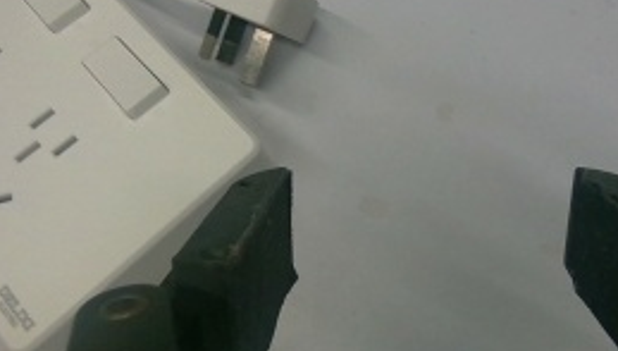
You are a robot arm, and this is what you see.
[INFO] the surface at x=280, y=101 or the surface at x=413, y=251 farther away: The surface at x=280, y=101
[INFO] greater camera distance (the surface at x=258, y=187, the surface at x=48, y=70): The surface at x=48, y=70
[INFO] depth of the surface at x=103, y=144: 0.164 m
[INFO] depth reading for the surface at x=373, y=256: 0.164 m
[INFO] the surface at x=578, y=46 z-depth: 0.177 m
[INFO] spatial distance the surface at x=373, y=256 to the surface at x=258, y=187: 0.079 m
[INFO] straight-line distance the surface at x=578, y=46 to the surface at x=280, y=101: 0.111 m
